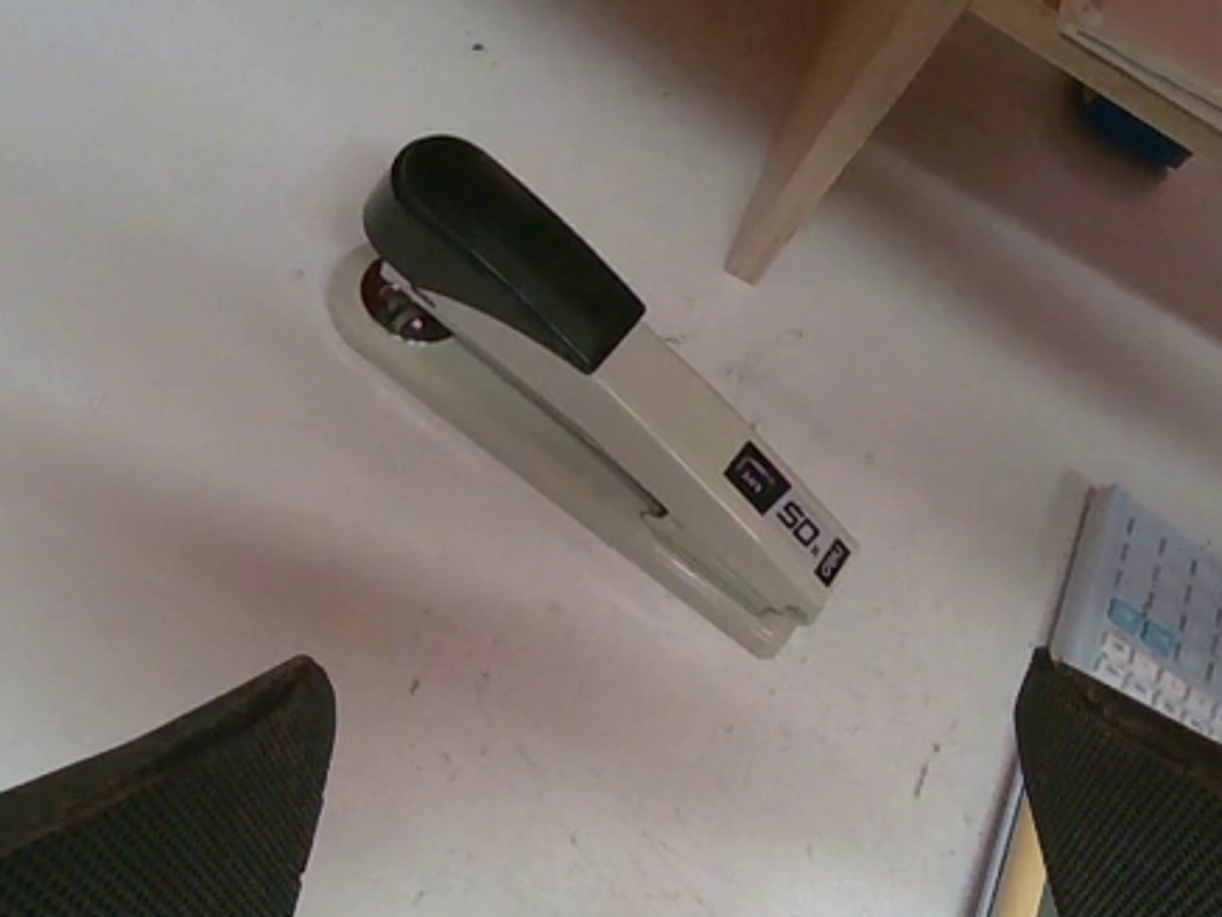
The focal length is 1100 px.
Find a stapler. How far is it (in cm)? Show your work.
Pixel: (490, 311)
Opposite edges: (364, 208), (840, 575)
Size in pixels = sqrt((840 - 364)^2 + (575 - 208)^2) = 601 px
Real size ≈ 14.2 cm
Distance = focal length * real size / size in pixels = 1100 * 14.2 / 601 = 26.0 cm
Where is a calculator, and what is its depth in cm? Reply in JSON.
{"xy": [1161, 622], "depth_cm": 33.5}
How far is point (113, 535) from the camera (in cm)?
24.3
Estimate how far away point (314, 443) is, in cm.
26.9
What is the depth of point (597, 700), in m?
0.273
